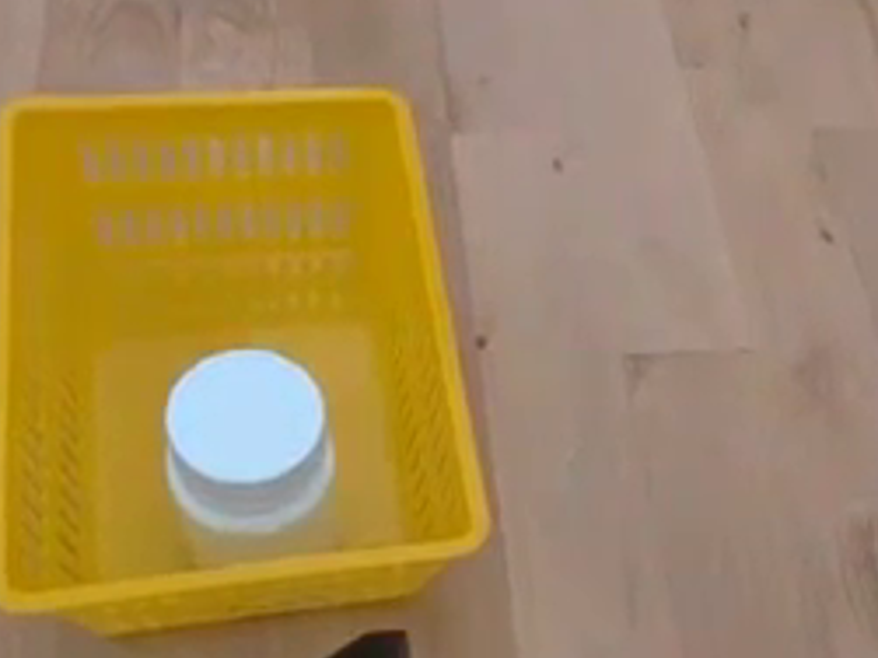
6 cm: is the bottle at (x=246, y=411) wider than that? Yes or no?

no

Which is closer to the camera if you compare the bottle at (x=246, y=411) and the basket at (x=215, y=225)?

the bottle

